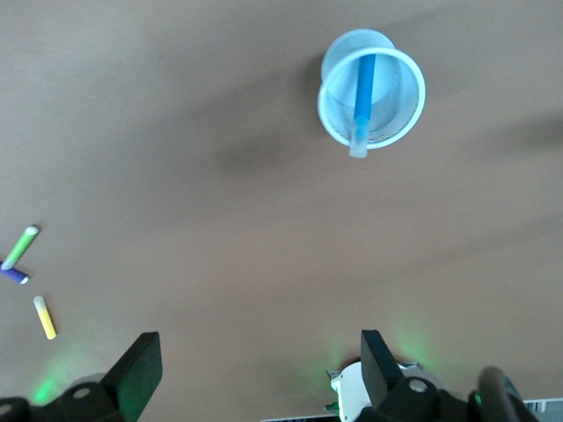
> How far back from the lens is the blue marker @ x=362, y=99, in inches?
12.7
> What left-right shift would put the TCP in line with the blue marker @ x=362, y=99, in inches? Use signs: + is right.
3.4
> My hand camera: how far up or down to the blue marker @ x=362, y=99 from my aim, in inches? Use signs: + is down.
-5.8
